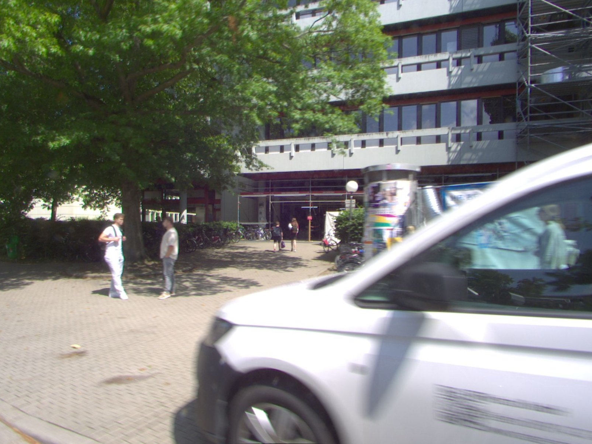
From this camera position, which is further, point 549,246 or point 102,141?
point 102,141

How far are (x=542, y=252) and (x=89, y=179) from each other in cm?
1208

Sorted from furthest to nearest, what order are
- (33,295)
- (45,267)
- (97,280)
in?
(45,267) → (97,280) → (33,295)

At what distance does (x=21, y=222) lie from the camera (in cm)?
1597

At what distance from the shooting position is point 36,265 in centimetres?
1260

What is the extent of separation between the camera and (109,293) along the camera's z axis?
7843 mm

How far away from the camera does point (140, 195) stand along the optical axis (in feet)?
38.9

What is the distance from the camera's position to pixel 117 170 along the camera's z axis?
11.1 m

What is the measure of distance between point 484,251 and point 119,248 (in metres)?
7.71

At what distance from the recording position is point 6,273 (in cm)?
1071

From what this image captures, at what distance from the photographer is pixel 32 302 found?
688 cm

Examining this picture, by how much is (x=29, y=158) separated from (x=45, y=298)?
5519 mm

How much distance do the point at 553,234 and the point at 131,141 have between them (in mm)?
10674

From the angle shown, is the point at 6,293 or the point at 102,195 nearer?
the point at 6,293

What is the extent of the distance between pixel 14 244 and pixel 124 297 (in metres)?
11.0

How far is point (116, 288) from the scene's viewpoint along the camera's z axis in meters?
7.40

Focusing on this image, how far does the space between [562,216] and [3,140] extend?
11.0 metres

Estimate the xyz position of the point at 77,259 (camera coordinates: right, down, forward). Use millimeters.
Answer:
(-8829, 1439, 14152)

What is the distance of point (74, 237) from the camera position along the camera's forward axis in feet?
57.4

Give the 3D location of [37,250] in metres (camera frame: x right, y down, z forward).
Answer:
(-11.56, 1.22, 15.64)

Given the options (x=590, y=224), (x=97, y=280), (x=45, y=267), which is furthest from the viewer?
(x=45, y=267)

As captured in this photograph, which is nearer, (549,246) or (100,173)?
(549,246)

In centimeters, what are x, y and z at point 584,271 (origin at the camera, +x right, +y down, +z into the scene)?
(191, 32, 251)
